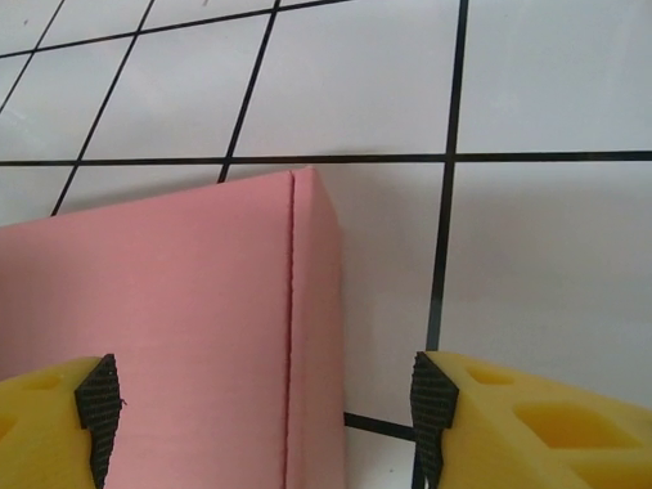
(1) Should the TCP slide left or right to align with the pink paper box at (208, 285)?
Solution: Left
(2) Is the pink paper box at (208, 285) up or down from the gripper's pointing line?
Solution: Down
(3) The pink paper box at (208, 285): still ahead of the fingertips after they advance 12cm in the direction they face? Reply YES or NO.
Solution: NO
